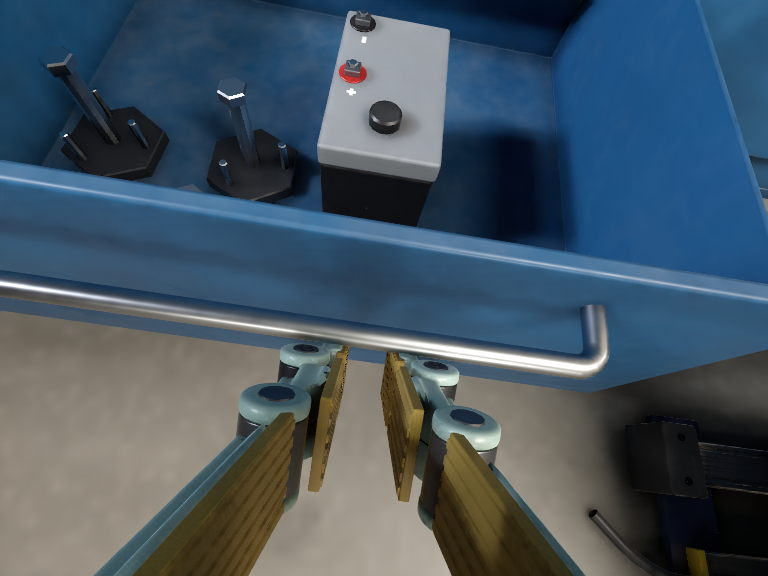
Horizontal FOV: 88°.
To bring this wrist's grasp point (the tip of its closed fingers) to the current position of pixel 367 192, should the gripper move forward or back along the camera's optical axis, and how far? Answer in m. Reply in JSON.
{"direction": "forward", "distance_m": 0.129}

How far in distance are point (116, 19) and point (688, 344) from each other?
67.1cm

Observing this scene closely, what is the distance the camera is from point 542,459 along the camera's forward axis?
0.451 metres

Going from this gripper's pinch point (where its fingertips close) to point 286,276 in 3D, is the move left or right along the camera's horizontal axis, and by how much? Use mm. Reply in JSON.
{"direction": "left", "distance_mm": 44}

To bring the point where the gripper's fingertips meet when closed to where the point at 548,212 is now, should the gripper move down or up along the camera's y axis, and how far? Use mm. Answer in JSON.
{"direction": "up", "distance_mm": 132}

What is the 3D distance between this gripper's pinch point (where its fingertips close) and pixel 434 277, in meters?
0.059

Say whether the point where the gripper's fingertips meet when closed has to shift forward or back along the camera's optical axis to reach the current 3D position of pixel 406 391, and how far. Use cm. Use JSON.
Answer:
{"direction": "back", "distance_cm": 5.2}

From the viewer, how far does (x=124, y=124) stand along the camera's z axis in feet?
1.386

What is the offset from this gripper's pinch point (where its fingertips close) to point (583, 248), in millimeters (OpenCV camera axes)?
(214, -84, 214)

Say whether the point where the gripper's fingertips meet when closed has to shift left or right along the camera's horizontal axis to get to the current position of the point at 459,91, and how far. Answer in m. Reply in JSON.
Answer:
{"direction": "right", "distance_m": 0.108}

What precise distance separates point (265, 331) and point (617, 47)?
45.0 cm

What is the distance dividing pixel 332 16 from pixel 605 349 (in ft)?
1.864

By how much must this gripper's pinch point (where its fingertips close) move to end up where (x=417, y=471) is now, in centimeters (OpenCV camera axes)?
(2.1, 2.1, -5.4)

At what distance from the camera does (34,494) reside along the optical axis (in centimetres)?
38.4

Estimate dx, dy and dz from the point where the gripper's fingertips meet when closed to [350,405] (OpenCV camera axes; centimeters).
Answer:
(-2.9, 8.9, 25.4)

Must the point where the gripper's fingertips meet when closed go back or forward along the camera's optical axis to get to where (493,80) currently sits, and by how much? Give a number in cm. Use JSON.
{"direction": "forward", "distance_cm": 34.3}

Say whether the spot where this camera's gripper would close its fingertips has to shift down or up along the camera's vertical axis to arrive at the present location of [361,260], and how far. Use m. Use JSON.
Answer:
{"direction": "up", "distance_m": 0.057}

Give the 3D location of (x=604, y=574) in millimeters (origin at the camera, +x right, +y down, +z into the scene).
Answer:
(229, 298, 414)

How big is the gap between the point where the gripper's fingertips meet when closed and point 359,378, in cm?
27.5

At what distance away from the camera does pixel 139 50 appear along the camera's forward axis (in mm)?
486
